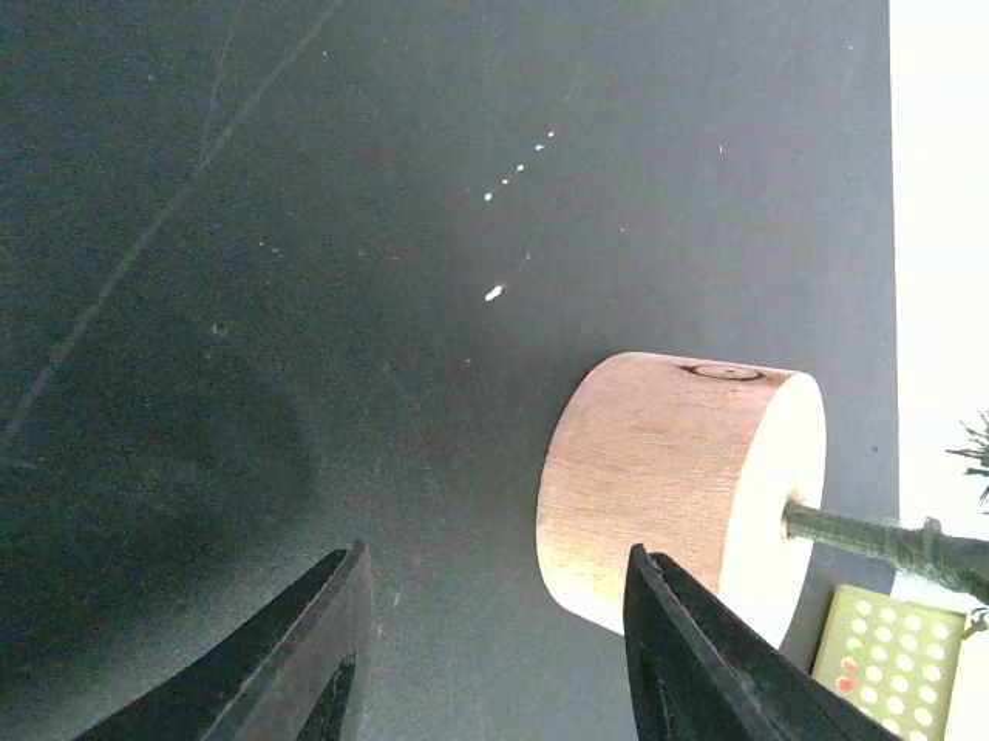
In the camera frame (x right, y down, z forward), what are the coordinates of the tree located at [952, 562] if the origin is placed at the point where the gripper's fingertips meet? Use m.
(0.099, 0.008, 0.036)

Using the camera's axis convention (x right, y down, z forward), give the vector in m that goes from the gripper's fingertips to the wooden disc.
(0.041, -0.015, 0.043)

